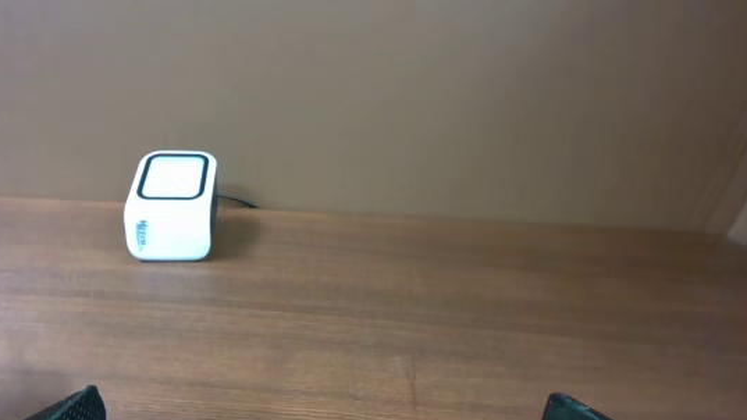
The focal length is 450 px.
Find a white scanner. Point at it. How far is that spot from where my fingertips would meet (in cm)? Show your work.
Where the fingertips would meet: at (321, 414), depth ≈ 9.5 cm
White scanner: at (170, 202), depth ≈ 47.9 cm
Ahead = object depth − fingertip depth = 47.9 − 9.5 = 38.4 cm
Right of the fingertips ≈ -16.2 cm
Down from the fingertips ≈ -8.4 cm
Distance = √(ahead² + right² + down²) = √(38.4² + (-16.2)² + (-8.4)²) = 42.5 cm
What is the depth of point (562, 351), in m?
0.390
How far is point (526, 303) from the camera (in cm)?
45.1
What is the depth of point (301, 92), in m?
0.562
